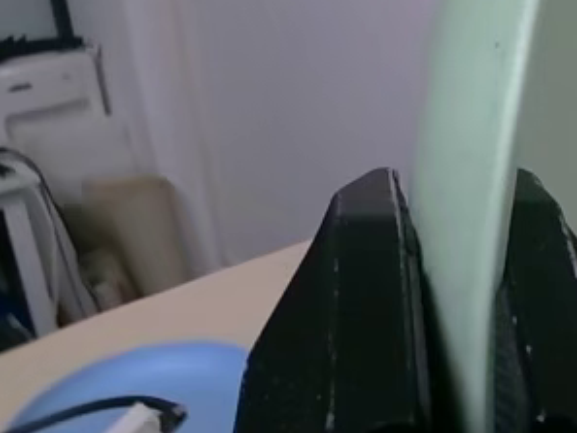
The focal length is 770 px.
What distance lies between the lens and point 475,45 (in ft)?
0.224

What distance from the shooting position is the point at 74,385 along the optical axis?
24.25 inches

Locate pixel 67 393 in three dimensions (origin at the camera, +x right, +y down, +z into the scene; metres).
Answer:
(-0.166, 0.132, 0.611)

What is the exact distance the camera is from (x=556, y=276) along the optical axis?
0.065 m

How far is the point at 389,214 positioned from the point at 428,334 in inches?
0.46

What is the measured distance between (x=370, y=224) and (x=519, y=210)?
0.046 feet

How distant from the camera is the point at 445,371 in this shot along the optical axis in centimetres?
6.8

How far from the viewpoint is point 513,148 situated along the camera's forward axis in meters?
0.064

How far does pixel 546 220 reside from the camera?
70 mm

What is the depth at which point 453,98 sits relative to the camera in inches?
2.74

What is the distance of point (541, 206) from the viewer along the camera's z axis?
72mm

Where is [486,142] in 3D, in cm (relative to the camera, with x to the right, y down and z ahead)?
(1.7, -0.6, 6.5)

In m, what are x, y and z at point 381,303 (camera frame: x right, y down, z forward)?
(0.008, 0.007, 0.064)

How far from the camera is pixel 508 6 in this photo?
65 millimetres
